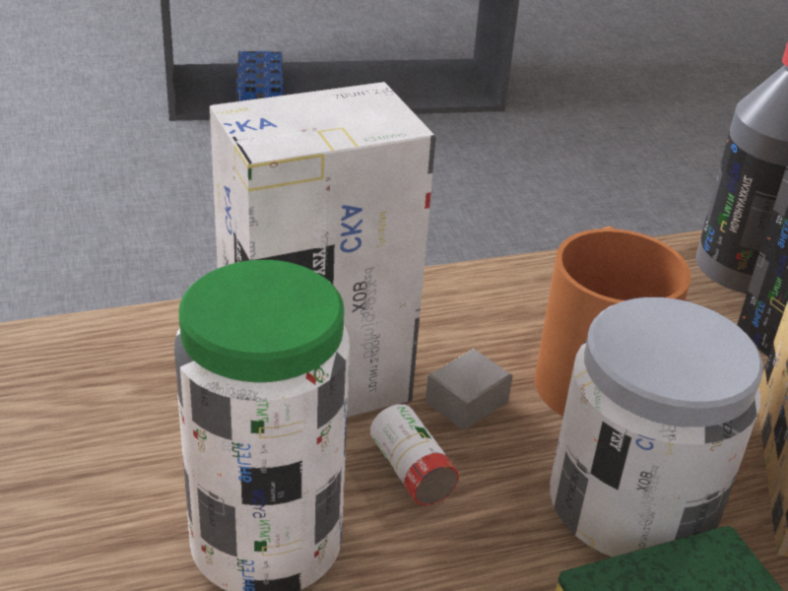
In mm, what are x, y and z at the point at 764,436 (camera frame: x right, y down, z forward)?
(204, 78, 591)

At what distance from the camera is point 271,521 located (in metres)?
0.455

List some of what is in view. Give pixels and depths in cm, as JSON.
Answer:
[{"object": "battery", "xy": [414, 454], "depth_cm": 53.7}]

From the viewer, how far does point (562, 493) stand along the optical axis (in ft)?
1.723

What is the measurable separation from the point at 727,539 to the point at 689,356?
0.090m

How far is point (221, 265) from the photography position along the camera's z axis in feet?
1.854

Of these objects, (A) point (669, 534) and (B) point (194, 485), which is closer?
(B) point (194, 485)

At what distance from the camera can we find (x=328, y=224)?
1.674 ft

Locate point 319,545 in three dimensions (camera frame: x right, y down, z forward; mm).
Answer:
(-33, 112, 481)

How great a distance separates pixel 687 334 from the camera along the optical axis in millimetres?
496

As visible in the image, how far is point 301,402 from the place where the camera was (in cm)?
42.1

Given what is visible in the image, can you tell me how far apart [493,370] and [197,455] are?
0.674ft

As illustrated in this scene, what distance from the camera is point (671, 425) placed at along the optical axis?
1.523 feet

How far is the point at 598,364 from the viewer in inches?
18.79

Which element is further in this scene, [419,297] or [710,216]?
[710,216]

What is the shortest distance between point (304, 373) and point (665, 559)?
19.4 centimetres

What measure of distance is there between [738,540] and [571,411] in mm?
97

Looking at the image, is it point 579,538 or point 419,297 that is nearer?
point 579,538
